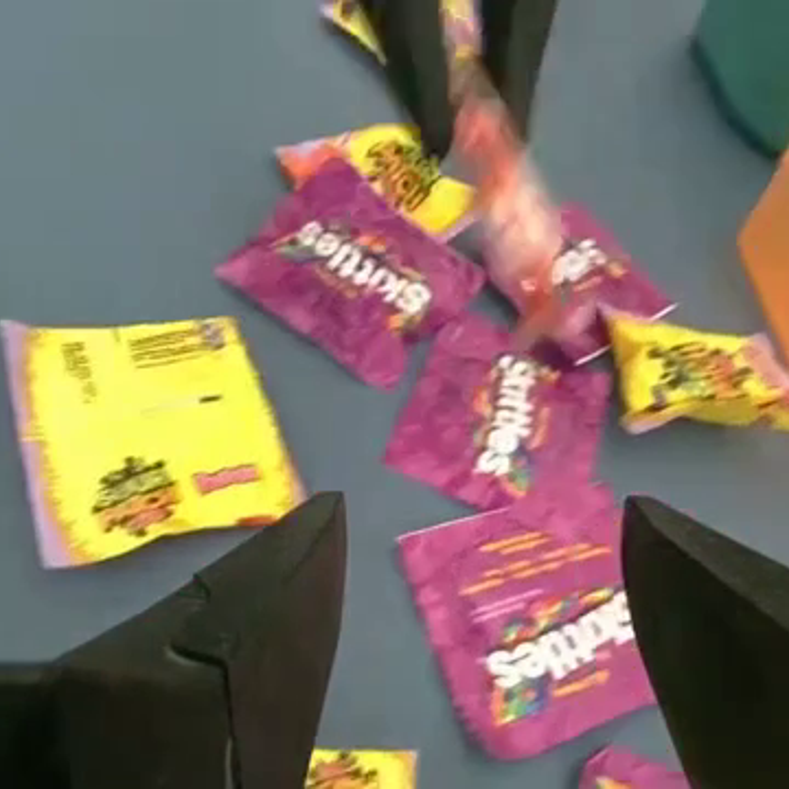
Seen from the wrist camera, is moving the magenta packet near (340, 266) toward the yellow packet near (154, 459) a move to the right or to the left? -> left
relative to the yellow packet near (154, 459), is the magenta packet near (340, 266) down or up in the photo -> up
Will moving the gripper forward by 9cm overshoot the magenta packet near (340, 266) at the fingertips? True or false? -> false
